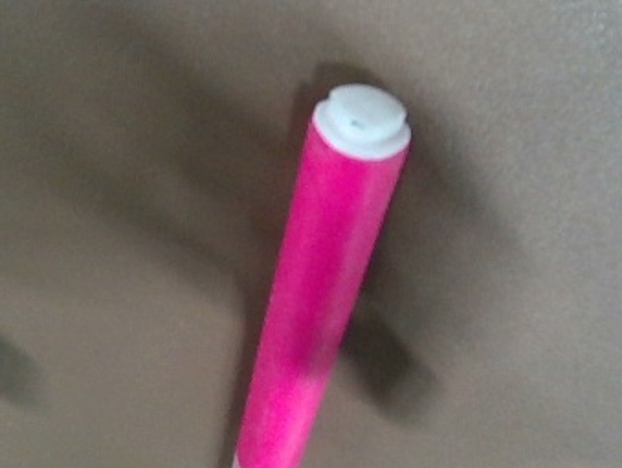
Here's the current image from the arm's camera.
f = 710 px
Q1. How far does the camera sit from the point at (41, 234), in millimeters?
A1. The distance from the camera to the point at (41, 234) is 136 mm.

Q2. Need depth of the point at (510, 120) from the camera. Give it in millimeters.
A2. The range from the camera to the point at (510, 120) is 115 mm.

Q3. Let me check the distance from the point at (109, 296) to the point at (41, 234). Give it in millimeters.
A3. The actual distance between the point at (109, 296) and the point at (41, 234) is close to 19 mm.

Q4. Distance of the point at (88, 57) relative to the point at (131, 92), in millimeters?
A4. Measured point to point, the point at (131, 92) and the point at (88, 57) are 8 mm apart.

Q5. distance camera the point at (88, 57)
Give it in millimeters.
A5. Looking through the camera, the point at (88, 57) is about 113 mm away.

Q6. camera distance: the point at (109, 296) less than the point at (76, 81)? Yes or no?
A6. No.

